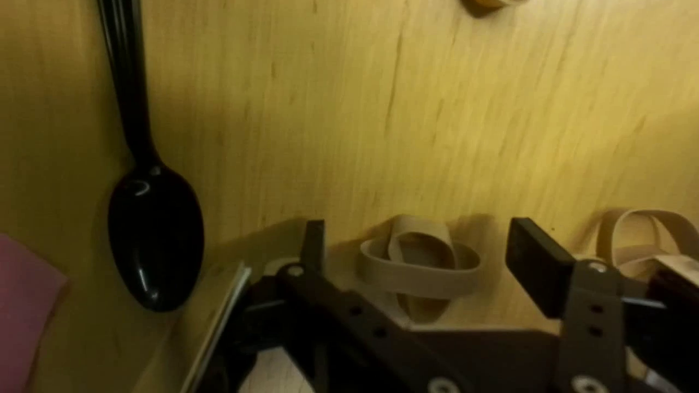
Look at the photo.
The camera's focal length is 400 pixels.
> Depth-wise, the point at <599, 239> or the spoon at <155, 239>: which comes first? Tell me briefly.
The spoon at <155, 239>, by the look of it.
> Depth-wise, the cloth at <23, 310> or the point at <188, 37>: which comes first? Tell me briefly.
The point at <188, 37>, by the look of it.
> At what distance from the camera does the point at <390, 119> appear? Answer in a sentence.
The depth is 157 mm.
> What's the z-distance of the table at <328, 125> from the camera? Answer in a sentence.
The camera is 156 mm from the table at <328, 125>.
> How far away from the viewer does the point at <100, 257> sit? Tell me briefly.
167 mm, roughly.
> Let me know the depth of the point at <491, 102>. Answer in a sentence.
I'd estimate 158 mm.
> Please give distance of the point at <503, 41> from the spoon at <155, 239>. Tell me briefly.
Just about 151 mm.
